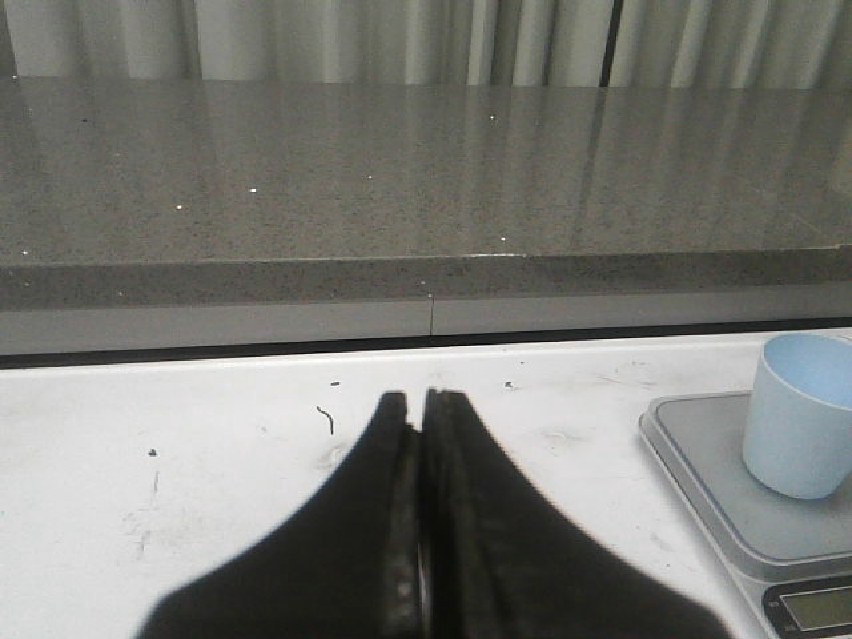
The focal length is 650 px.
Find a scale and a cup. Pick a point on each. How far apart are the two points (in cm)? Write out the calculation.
Scale: pixel (782, 546), depth ~ 37.5 cm
Cup: pixel (796, 442), depth ~ 38.0 cm
Difference across the image ~ 5.9 cm
Depth difference = 38.0 - 37.5 = 0.5 cm
Total distance = sqrt(difference across the image**2 + depth difference**2) = sqrt(5.9**2 + 0.5**2) = 5.9 cm
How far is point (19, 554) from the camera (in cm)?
39.3
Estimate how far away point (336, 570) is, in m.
0.065
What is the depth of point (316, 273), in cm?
54.3
